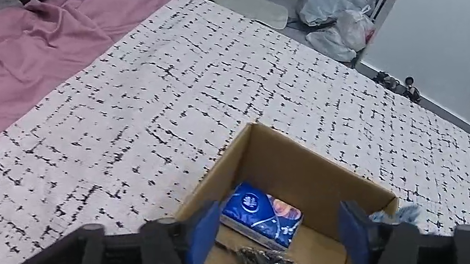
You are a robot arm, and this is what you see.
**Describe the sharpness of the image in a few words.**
Somewhat soft and slightly blurry

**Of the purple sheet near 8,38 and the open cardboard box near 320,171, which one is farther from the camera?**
Looking at the open cardboard box near 320,171 and the purple sheet near 8,38, the one further back is the purple sheet.

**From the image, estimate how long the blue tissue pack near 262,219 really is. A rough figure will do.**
End to end, the blue tissue pack near 262,219 spans about 7 centimetres.

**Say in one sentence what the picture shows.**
An open cardboard box with a blue package inside sits on a white cloth with a dark broken-line pattern, with pinkish fabric at the upper left and parts of a dark and blue gripper at the bottom.

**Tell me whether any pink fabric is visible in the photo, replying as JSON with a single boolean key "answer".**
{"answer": true}

